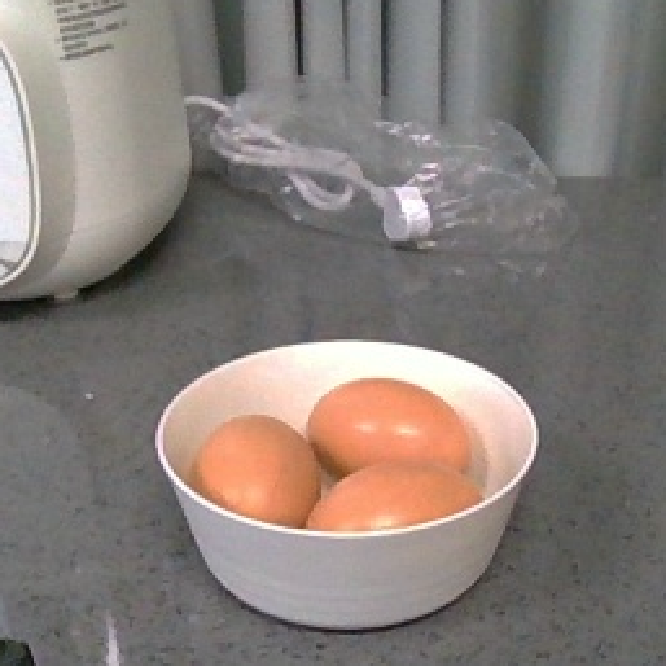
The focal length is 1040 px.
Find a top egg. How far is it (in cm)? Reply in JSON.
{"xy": [369, 418], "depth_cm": 34.5}
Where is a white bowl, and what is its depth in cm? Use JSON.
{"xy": [312, 579], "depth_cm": 28.9}
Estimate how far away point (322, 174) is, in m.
0.65
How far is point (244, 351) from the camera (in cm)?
47.6
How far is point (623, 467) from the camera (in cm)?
38.7
